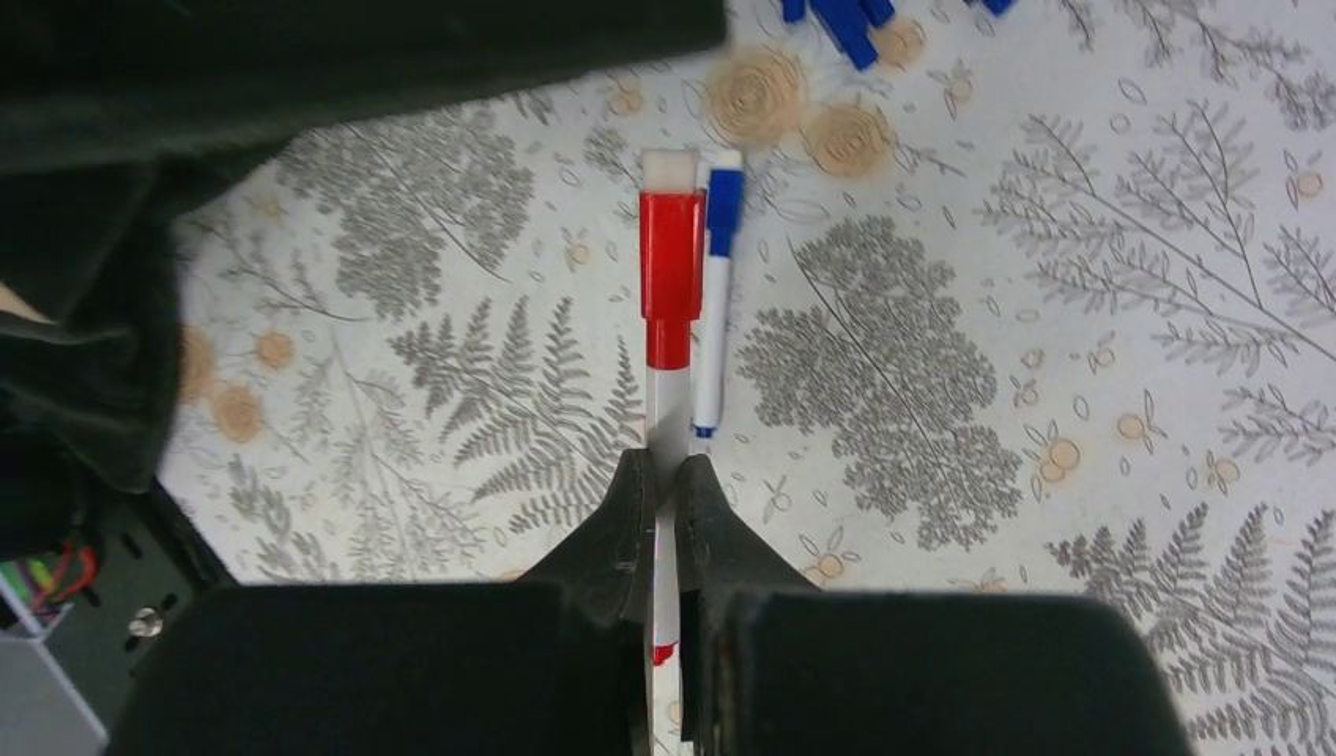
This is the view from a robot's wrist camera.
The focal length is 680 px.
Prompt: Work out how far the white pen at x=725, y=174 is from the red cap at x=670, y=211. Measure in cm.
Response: The distance is about 14.6 cm.

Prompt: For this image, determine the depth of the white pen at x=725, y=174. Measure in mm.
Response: Looks like 259 mm.

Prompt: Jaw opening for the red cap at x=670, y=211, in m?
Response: Roughly 0.011 m.

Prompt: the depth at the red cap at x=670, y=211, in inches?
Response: Somewhere near 4.8 in.

